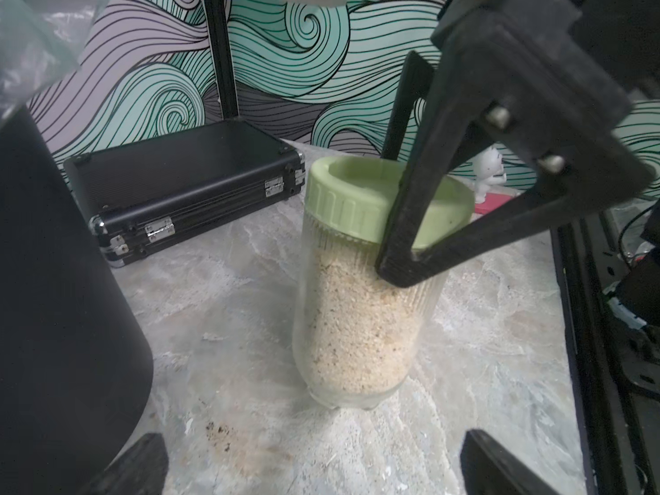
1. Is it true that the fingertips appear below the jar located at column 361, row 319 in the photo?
yes
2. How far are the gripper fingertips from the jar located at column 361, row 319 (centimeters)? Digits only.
6.4
